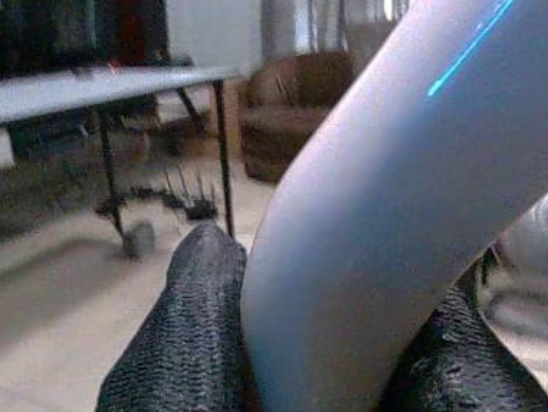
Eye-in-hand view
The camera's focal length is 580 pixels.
<question>How far would I have to move to get from point (335, 151) to point (377, 248) in a straight line? I need it in centimeters. Return JSON.</question>
<answer>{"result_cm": 1.1}</answer>
<question>depth of point (312, 257)
I need it in centimeters. Return JSON.</question>
<answer>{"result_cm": 6.3}</answer>
<question>Quick one: depth of point (360, 401)? I need it in centimeters. Return JSON.</question>
<answer>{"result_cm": 6.8}</answer>
